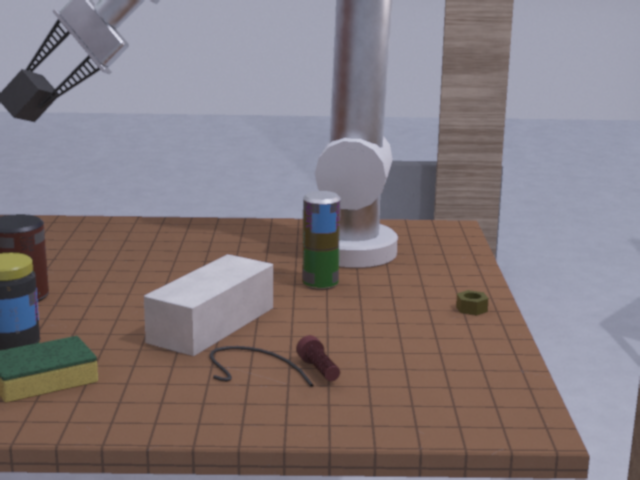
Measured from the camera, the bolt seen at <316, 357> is 1.2 metres away.
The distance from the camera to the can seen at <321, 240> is 1.4 metres.
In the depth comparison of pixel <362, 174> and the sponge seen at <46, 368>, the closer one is the sponge seen at <46, 368>.
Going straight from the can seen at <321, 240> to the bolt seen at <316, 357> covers 0.3 metres.
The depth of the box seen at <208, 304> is 1.3 metres.
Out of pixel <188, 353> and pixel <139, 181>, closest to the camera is pixel <188, 353>.
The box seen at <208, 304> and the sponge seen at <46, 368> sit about 0.2 metres from each other.
